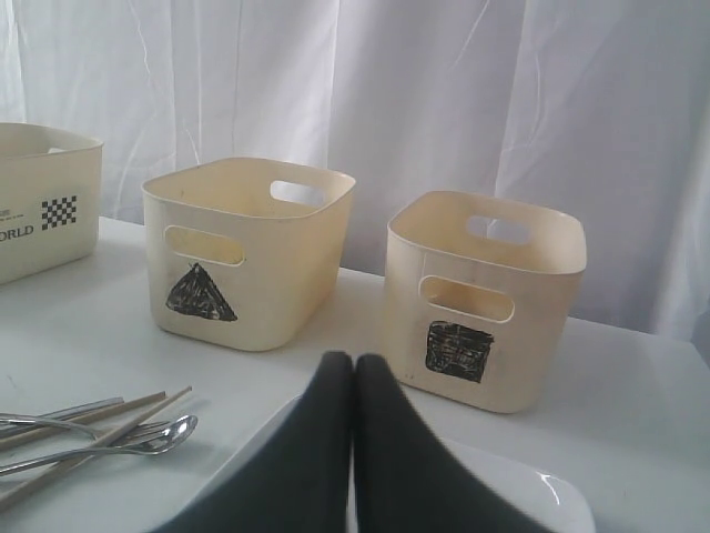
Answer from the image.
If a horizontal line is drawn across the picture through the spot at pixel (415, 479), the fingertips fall above it.
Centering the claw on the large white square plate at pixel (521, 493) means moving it 12.8 centimeters right and 24.5 centimeters down.
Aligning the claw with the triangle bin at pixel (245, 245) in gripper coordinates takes 9.2 centimeters left and 10.3 centimeters down.
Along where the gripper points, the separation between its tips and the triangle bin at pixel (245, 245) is 35.9 centimeters.
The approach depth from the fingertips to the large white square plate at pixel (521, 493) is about 21.5 centimeters.
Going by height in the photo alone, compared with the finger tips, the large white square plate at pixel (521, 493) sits lower.
